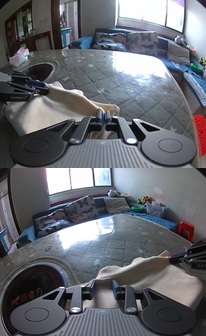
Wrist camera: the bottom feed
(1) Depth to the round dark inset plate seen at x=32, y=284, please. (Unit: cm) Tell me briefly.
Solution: Maybe 19 cm.
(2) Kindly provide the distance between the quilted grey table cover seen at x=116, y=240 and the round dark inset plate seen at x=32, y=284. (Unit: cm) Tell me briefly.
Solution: Around 29 cm.
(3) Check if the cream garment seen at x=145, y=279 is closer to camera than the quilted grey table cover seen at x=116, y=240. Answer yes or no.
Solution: Yes
